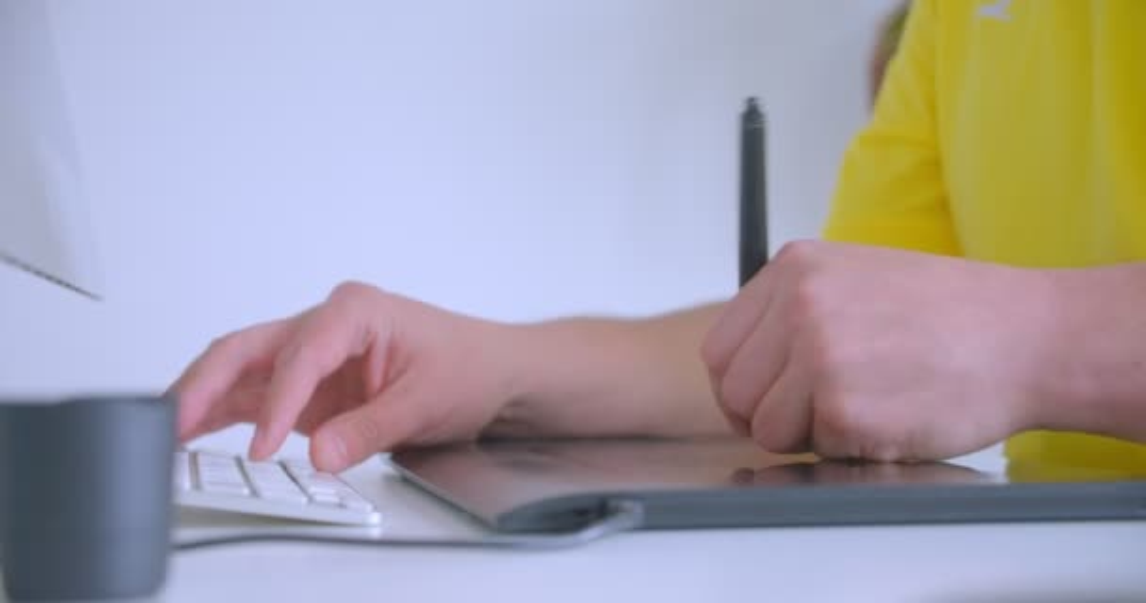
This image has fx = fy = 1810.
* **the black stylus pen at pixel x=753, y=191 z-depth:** 68.5 centimetres
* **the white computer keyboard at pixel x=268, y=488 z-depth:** 54.3 centimetres
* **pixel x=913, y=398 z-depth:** 60.2 centimetres
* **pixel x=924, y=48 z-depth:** 95.4 centimetres
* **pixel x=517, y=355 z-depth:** 74.8 centimetres
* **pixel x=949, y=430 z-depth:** 60.4 centimetres
